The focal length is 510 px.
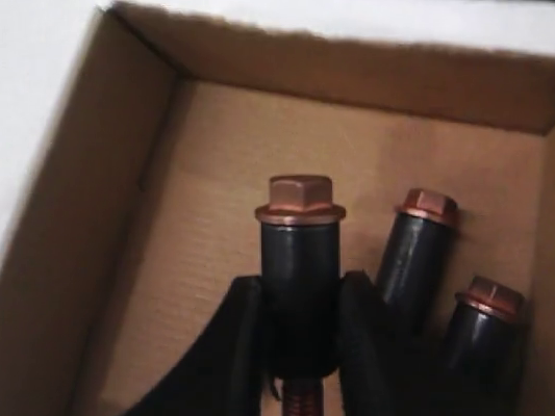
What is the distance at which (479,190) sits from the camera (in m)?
0.190

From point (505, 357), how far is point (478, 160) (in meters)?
0.071

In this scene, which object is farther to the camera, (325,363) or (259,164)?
(259,164)

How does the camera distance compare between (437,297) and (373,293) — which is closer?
(373,293)

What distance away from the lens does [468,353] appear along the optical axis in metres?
0.165

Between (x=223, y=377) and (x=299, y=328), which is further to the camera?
(x=299, y=328)

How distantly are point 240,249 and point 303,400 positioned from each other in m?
0.096

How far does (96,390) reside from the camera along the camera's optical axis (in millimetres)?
206

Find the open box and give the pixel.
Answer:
(62, 255)

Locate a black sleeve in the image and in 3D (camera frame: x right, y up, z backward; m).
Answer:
(298, 255), at (0.004, -0.010, -0.108)

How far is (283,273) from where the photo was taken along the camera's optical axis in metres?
0.109

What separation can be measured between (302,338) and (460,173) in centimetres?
11.3

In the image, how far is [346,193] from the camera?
20.1cm

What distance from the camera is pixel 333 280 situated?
0.111m

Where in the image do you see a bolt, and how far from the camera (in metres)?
(300, 198), 0.107 metres

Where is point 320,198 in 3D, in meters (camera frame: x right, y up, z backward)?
(0.009, 0.002, -0.110)

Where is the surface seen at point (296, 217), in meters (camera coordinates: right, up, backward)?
(0.004, -0.002, -0.105)

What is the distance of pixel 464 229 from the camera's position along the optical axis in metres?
0.188

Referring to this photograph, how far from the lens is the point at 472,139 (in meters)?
0.195
